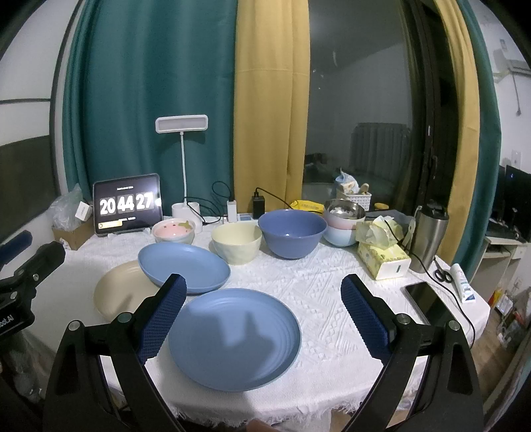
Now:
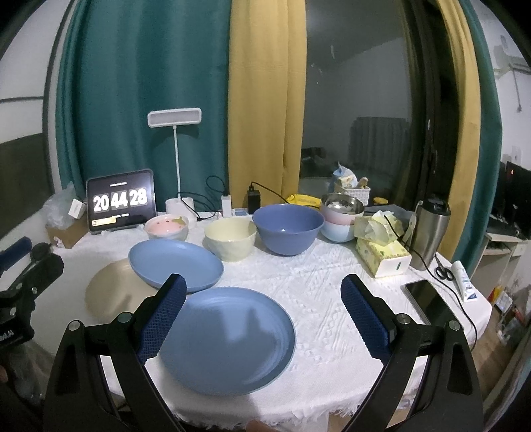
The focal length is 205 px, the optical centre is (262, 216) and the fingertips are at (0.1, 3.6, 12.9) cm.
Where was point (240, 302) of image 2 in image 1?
[246, 303]
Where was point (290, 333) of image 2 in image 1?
[295, 332]
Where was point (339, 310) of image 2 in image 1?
[342, 310]
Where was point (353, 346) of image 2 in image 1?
[355, 345]
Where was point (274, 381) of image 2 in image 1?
[279, 378]
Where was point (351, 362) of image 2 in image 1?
[353, 360]
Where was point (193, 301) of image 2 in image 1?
[201, 302]
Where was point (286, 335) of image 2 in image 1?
[291, 334]
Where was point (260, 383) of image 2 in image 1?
[265, 380]
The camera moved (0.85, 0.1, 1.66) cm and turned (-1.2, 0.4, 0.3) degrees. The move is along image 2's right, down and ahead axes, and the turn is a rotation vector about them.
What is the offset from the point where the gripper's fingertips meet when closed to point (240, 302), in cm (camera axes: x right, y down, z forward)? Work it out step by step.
Match in image 1: (246, 303)
Lens distortion: small
Corrected for the turn = (246, 303) rotated by (1.2, -0.4, -0.3) degrees = (245, 298)
Shift in x = 245 - 240 = 5 px, too small to triangulate
Estimated depth: about 31.9 cm
Right of the camera: about -3.7 cm
Down from the camera: about 14.2 cm
Offset = (right, down, depth) - fingertips = (-3.7, 14.2, 31.9) - (0.1, 3.6, 12.9) = (-3.8, 10.6, 19.0) cm
Between the fingers? no
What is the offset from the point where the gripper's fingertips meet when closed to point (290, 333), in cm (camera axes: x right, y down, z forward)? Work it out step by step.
Match in image 1: (295, 332)
Lens distortion: too large to triangulate
Estimated depth: about 25.6 cm
Right of the camera: about 3.9 cm
Down from the camera: about 16.5 cm
Offset = (right, down, depth) - fingertips = (3.9, 16.5, 25.6) - (0.1, 3.6, 12.9) = (3.8, 12.9, 12.7) cm
Between the fingers? no
